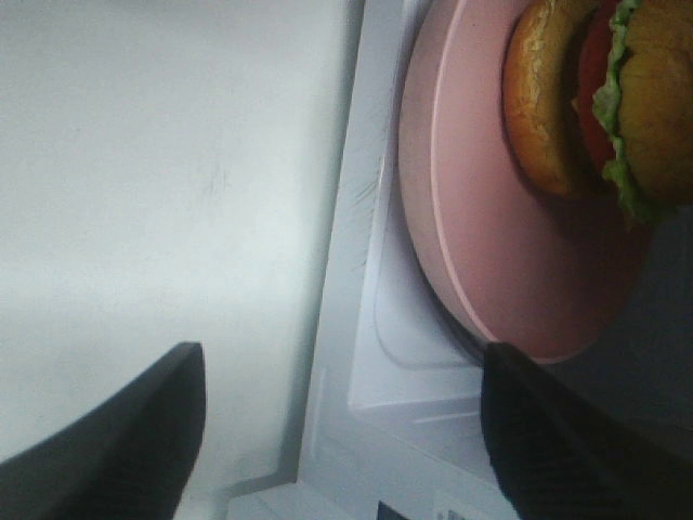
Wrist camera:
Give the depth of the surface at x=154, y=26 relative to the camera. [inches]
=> 8.4 in
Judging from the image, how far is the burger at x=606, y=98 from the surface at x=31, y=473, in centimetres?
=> 23.8 cm
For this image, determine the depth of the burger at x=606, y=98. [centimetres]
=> 23.1 cm
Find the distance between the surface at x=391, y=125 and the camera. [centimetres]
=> 22.6 cm
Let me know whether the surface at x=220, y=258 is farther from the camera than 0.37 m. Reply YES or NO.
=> NO
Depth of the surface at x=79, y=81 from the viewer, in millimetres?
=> 198 mm
